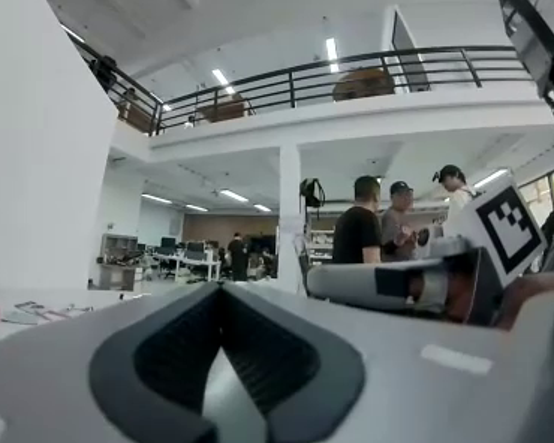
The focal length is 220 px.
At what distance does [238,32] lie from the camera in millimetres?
3153

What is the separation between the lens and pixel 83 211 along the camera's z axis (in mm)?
1055

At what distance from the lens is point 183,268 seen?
241.59 inches

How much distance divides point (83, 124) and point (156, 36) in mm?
4758

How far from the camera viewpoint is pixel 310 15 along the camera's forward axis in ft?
9.54

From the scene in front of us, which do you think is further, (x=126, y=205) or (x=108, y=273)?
(x=126, y=205)

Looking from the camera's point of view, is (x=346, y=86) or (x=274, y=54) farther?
(x=274, y=54)

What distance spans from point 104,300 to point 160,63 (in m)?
4.86

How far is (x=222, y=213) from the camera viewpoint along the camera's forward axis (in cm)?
611.6

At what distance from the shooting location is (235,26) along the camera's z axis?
317.1 centimetres

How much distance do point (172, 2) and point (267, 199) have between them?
208.30 inches

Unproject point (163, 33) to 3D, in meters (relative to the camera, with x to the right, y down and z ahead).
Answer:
(-2.385, -4.248, 3.545)

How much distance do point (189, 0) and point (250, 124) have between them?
11.898 feet

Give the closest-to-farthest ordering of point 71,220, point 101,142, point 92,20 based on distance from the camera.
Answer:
point 71,220 < point 101,142 < point 92,20

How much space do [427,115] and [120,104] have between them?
436.7 cm

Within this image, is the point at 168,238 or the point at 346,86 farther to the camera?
the point at 168,238

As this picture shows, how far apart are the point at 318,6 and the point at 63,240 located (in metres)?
4.70

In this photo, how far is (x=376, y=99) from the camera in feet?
7.80

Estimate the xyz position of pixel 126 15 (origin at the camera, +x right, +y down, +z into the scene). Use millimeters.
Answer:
(-3114, -4515, 2920)

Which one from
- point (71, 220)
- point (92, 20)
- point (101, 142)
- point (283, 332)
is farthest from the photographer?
point (92, 20)

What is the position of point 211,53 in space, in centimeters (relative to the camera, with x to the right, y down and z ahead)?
(-150.0, -431.8, 459.9)

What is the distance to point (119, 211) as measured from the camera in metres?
3.74

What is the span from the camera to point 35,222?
763mm
